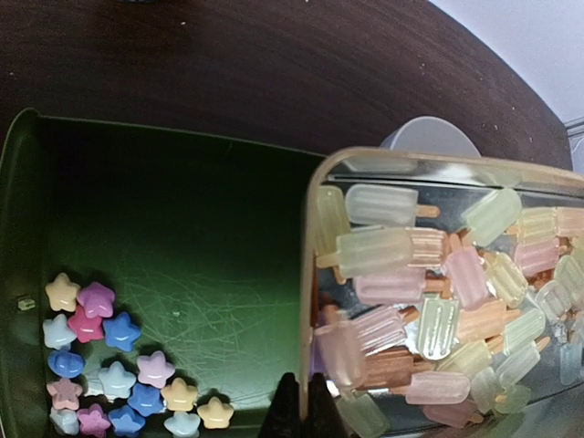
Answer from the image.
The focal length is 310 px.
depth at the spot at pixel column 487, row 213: 0.110m
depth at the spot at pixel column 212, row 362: 0.180m
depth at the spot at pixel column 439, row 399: 0.112m
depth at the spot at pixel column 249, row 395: 0.187m
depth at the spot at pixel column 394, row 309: 0.110m
